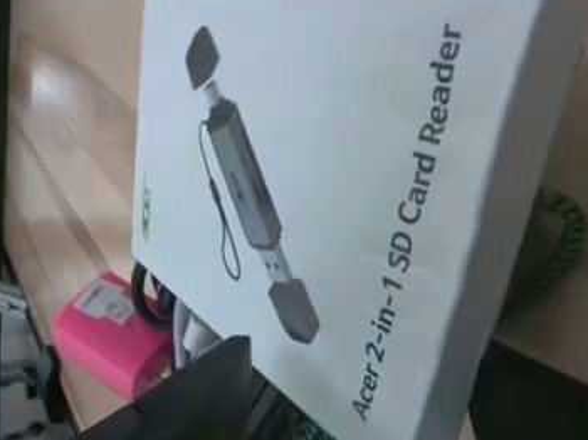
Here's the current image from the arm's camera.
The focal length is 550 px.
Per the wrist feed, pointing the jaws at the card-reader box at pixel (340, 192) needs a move up.
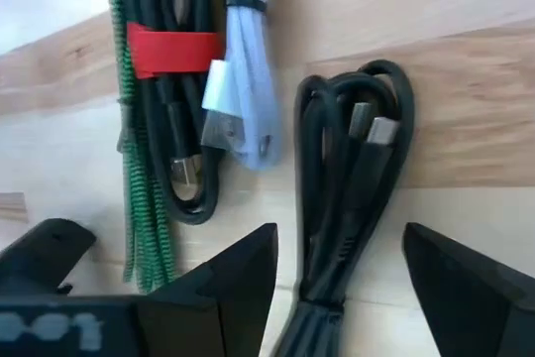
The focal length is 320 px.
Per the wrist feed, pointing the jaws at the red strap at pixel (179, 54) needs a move up.
